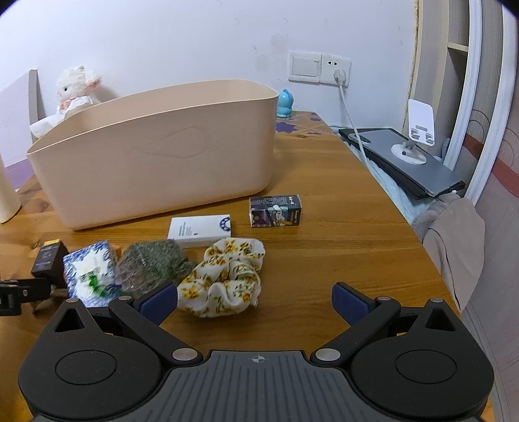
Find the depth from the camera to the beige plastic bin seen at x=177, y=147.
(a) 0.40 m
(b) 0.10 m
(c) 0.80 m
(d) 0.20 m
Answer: d
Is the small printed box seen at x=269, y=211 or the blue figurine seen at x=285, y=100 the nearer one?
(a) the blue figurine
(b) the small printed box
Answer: b
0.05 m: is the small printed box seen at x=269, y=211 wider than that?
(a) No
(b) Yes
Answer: a
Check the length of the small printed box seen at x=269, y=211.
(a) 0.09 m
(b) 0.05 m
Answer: b
